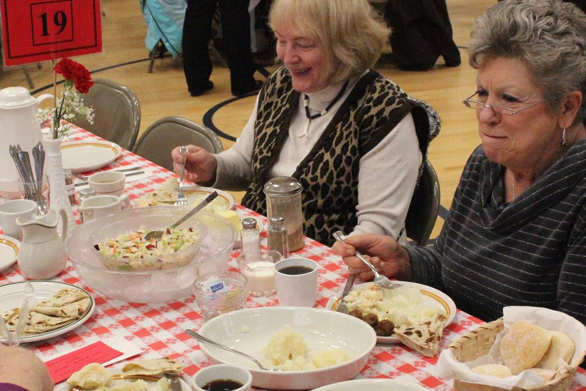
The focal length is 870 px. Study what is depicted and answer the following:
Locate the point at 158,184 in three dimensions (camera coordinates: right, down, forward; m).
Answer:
(-0.43, -0.03, 2.75)

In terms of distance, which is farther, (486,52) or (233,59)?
(233,59)

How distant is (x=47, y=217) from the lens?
208cm

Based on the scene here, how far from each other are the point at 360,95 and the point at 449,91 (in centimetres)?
408

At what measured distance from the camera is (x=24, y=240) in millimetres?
2063

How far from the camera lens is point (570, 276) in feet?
5.95

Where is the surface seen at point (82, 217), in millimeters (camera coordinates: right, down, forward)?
(-572, 60, 2343)

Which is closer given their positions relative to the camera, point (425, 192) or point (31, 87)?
point (425, 192)

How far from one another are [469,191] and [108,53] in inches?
252

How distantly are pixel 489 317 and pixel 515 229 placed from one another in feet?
0.73

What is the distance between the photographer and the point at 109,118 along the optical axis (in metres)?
3.64

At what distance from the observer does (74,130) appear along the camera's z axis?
322 centimetres

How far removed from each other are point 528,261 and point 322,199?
82cm

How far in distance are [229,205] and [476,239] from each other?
74 centimetres

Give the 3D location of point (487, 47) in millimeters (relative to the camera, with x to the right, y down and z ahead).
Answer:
(429, -328, 1954)

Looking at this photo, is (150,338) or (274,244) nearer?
(150,338)

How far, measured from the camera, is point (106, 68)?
7.52m

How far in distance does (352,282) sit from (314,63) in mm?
841

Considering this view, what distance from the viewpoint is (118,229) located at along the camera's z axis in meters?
2.22

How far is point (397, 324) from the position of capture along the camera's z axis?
178cm

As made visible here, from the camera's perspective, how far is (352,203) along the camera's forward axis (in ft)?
8.62

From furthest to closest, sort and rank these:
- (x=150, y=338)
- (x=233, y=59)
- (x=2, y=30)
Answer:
(x=233, y=59), (x=2, y=30), (x=150, y=338)

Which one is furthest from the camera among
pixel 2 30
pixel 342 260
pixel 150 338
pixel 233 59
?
pixel 233 59
